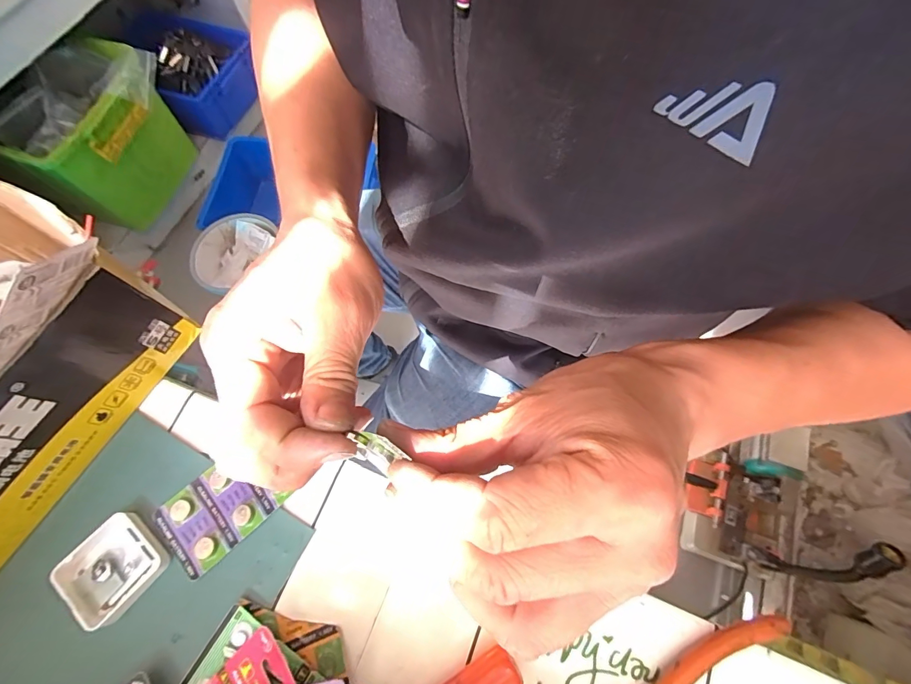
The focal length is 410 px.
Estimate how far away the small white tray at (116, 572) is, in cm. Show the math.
Opposite edges: (68, 609), (152, 534)
Actual size: about 6.5 cm
Size in the image = sqrt((152 - 68)^2 + (609 - 534)^2) = 113 px
Depth = focal length * actual size / size in the image = 410 * 6.5 / 113 = 23.6 cm
